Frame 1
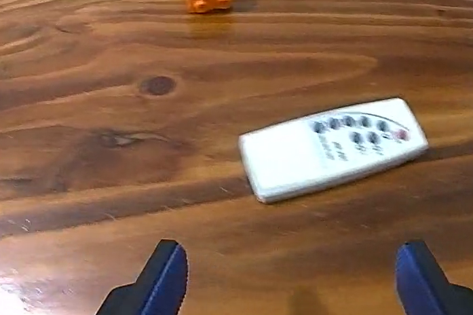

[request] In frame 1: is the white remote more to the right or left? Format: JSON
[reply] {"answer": "right"}
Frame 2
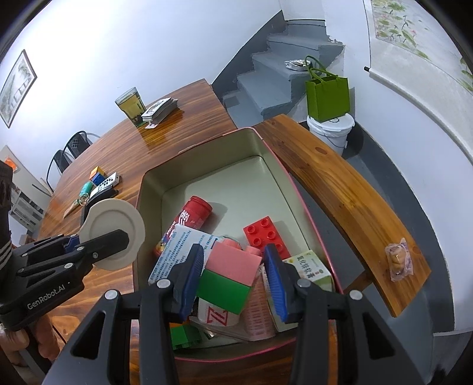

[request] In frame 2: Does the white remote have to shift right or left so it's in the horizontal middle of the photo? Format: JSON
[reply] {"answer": "right"}
